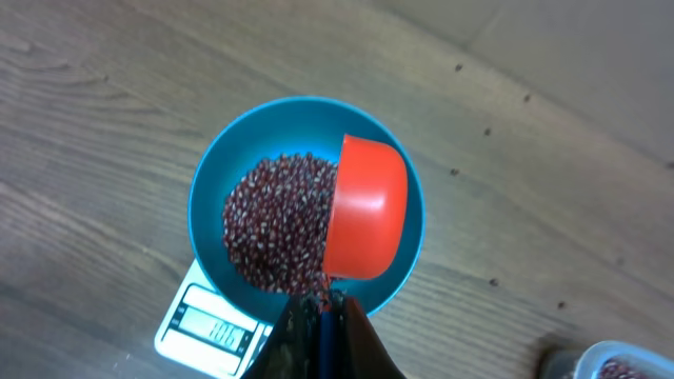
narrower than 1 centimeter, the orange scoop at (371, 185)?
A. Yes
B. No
B
